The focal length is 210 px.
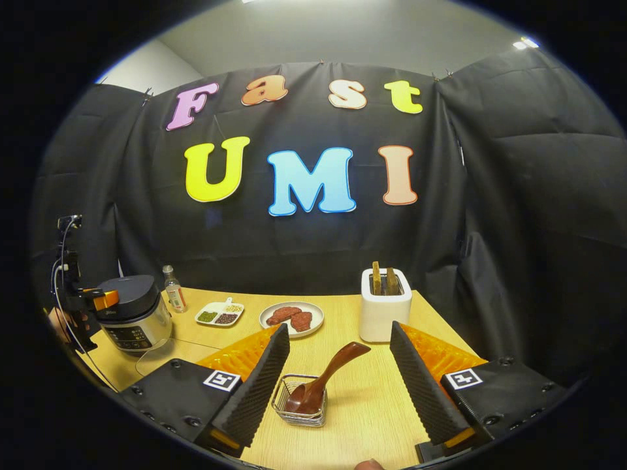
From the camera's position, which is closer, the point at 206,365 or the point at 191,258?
the point at 206,365

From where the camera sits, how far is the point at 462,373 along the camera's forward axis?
52 mm

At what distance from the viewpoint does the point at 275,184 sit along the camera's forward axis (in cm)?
84.5

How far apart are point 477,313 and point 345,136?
3.377 feet

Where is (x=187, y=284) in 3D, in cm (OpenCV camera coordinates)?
(-64.7, 27.1, 87.9)

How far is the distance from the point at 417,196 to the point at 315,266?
0.573 metres

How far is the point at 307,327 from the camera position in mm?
540

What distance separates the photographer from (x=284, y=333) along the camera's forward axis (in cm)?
13.3

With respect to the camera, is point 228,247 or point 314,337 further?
point 228,247

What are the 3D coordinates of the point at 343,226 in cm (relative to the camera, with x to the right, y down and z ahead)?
(12.3, -4.2, 86.2)

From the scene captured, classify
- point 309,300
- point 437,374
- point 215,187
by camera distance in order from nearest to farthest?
point 437,374, point 309,300, point 215,187

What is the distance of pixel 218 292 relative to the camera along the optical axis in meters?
0.833

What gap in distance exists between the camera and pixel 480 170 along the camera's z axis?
61.6 cm

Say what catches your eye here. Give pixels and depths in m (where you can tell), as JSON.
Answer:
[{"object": "wooden spoon", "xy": [324, 378], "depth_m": 0.216}, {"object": "wire chopstick holder", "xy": [302, 405]}]

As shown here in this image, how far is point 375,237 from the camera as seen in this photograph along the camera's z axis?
867 millimetres

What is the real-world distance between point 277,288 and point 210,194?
55.7 cm

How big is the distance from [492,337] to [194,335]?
1.037 meters

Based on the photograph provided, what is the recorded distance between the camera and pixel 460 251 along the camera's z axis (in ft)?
2.518
